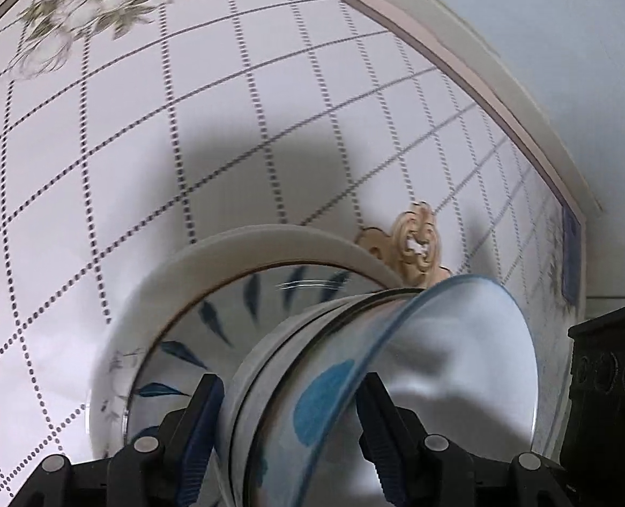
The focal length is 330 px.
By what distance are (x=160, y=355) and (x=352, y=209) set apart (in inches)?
6.08

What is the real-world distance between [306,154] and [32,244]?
177mm

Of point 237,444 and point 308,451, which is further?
point 237,444

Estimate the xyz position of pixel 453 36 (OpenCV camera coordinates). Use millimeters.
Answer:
(168, -259, 298)

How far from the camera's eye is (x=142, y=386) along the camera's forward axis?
0.369ft

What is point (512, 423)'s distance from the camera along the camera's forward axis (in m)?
0.126

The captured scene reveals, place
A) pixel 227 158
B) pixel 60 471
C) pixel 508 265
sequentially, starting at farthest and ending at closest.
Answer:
1. pixel 508 265
2. pixel 227 158
3. pixel 60 471

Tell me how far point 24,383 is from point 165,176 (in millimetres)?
144

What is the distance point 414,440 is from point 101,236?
0.560ft

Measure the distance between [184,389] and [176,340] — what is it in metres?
0.029

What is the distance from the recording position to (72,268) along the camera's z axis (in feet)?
0.460

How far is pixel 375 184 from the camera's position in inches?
9.24

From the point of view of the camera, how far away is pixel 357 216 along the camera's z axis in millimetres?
224

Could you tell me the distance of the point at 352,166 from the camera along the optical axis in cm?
22.8

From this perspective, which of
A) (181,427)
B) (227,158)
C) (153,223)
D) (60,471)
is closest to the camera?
(60,471)

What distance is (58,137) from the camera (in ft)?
0.464

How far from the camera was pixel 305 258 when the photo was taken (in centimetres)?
15.1

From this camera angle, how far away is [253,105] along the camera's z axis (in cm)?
19.9

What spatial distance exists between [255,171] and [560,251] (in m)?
0.463

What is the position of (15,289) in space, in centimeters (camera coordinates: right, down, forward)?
(-15.9, 1.3, 12.2)

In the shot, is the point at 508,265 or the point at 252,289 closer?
the point at 252,289

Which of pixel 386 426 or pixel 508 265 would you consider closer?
pixel 386 426

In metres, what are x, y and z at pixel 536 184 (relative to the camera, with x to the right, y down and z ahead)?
(0.313, -0.105, 0.376)
